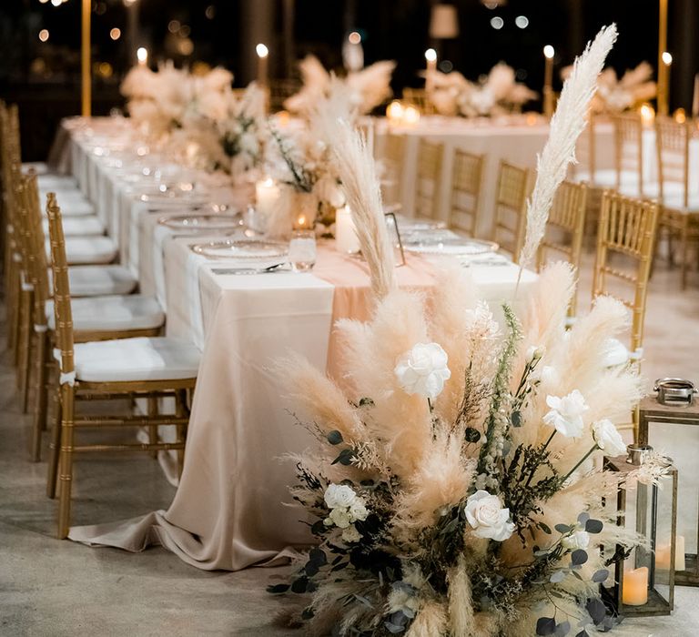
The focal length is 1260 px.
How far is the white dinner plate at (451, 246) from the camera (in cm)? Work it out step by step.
Endpoints: (404, 246), (498, 246)
Physical size ≈ 29.1 cm
Size in pixels = 498 − 404 = 94 px
Depth = focal length × physical size ÷ size in pixels = 1260 × 29.1 ÷ 94 = 390.1 cm
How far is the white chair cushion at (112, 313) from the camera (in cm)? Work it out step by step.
Endpoints: (46, 317), (163, 312)
Physical size ≈ 39.1 cm
Size in pixels = √((163 − 46)² + (317 − 312)²) = 117 px
Depth = focal length × physical size ÷ size in pixels = 1260 × 39.1 ÷ 117 = 421.1 cm
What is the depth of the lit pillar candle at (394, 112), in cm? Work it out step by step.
Endpoints: (395, 100), (395, 122)
Physical size ≈ 15.7 cm
Size in pixels = 122 − 100 = 22 px
Depth = focal length × physical size ÷ size in pixels = 1260 × 15.7 ÷ 22 = 899.2 cm
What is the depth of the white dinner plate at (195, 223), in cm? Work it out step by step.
Endpoints: (159, 222), (242, 222)
Physical size ≈ 29.2 cm
Size in pixels = 242 − 159 = 83 px
Depth = focal length × physical size ÷ size in pixels = 1260 × 29.2 ÷ 83 = 443.3 cm
